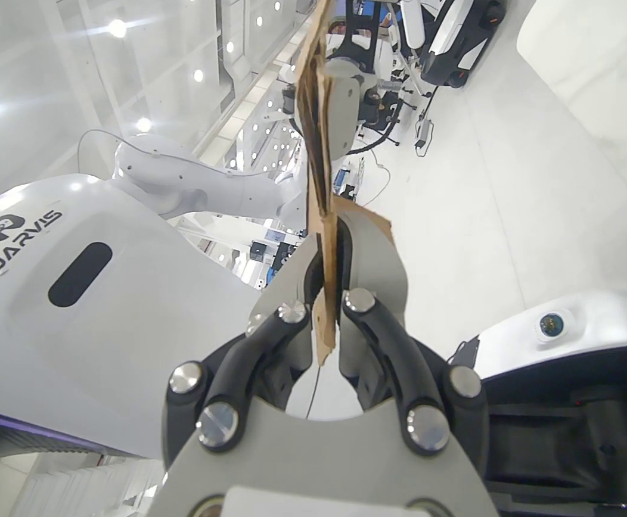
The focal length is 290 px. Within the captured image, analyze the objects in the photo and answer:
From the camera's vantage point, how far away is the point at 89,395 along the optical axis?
0.830ft

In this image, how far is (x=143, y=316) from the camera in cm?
28.9

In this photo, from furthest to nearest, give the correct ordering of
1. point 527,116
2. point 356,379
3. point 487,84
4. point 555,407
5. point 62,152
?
point 62,152 → point 487,84 → point 527,116 → point 555,407 → point 356,379

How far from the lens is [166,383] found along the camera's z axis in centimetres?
28.7

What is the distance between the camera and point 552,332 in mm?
542

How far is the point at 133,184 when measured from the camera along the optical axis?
1.386 ft

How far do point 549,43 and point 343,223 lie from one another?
1.661 ft

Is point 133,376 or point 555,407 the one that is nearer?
point 133,376

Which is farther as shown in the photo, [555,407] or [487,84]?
[487,84]

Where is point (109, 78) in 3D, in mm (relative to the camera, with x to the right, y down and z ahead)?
(-2827, -2478, 3679)

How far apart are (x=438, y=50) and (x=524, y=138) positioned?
1266 mm

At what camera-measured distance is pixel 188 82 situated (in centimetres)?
493.1

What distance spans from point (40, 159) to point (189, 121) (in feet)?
8.94

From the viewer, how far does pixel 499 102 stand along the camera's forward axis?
1621 millimetres

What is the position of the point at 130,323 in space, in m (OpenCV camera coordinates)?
(-0.175, 0.064, 0.281)

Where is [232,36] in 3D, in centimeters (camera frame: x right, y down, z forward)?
(-161.2, -447.5, 534.8)

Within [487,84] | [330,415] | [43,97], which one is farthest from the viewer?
[43,97]

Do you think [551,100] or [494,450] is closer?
[494,450]

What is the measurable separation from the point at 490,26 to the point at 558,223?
181.6 centimetres

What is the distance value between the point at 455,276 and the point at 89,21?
4933 mm

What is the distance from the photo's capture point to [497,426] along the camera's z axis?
0.60 m

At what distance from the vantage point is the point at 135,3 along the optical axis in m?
3.52

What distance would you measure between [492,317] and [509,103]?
121.9cm
